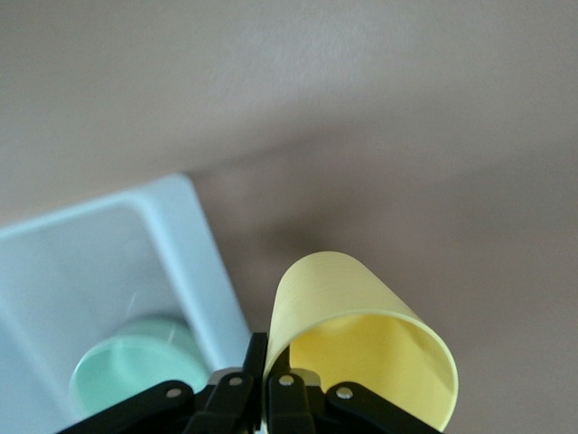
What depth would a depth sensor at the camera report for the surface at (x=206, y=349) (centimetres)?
Roughly 23.1cm.
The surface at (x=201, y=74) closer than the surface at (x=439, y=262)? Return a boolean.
True
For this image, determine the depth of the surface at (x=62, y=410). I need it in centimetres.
Roughly 36.9cm.
